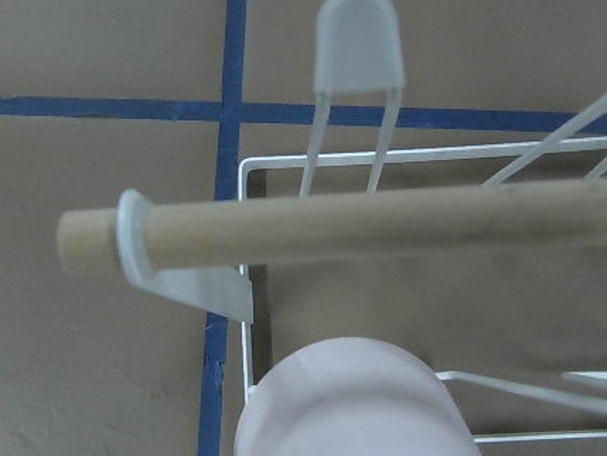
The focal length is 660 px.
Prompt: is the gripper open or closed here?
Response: can't tell from this view

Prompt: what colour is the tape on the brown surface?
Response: dark blue

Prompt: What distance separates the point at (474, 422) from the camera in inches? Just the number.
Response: 11.2

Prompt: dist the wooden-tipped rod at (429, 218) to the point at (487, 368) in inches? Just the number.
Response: 7.2

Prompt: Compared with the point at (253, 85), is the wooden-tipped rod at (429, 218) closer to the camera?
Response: yes

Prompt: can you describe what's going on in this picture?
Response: a round wooden rod runs across the view, held by a white plastic bracket on a white wire frame. a pale pinkish rounded object sits at the bottom edge. behind it all is a brownish surface marked with crossing strips of tape.

